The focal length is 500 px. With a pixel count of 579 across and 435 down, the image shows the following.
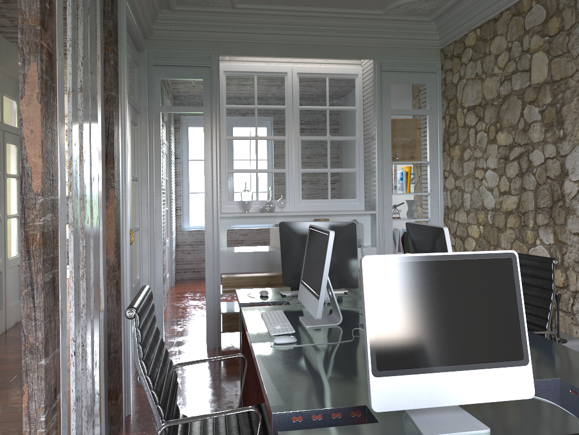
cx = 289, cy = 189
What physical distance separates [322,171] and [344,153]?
301 millimetres

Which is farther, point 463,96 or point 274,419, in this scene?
point 463,96

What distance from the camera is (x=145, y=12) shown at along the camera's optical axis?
3.88 m

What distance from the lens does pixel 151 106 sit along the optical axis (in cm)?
446

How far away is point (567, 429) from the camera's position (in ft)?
4.55

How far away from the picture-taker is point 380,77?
483 centimetres

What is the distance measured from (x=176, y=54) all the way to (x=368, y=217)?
2399 millimetres

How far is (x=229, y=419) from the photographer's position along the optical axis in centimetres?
210

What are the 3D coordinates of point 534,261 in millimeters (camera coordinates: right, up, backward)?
(1367, -401, -2799)

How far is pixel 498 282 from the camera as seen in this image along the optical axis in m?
1.46

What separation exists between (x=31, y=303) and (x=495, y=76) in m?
3.67

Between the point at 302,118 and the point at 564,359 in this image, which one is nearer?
the point at 564,359

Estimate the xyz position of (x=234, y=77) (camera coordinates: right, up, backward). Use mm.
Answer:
(-540, 1102, -4955)

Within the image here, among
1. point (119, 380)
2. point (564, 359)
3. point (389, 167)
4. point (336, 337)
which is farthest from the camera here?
point (389, 167)

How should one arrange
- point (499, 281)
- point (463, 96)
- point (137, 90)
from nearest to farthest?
point (499, 281), point (137, 90), point (463, 96)

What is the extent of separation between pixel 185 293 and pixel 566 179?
524 cm

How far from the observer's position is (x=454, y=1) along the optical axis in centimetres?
422

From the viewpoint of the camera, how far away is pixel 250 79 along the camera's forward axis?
498 cm

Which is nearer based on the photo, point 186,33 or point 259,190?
point 186,33

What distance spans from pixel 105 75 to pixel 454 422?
248cm

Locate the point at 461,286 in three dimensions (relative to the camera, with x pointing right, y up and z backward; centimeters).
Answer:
(49, -28, -144)

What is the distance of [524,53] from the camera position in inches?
143

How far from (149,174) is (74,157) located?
2295 mm
